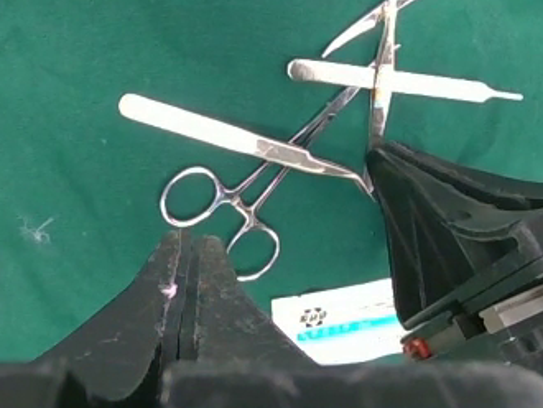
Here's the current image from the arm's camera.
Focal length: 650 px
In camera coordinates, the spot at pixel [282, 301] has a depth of 311 mm.
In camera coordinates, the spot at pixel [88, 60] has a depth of 242 mm.
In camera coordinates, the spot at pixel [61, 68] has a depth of 240 mm.
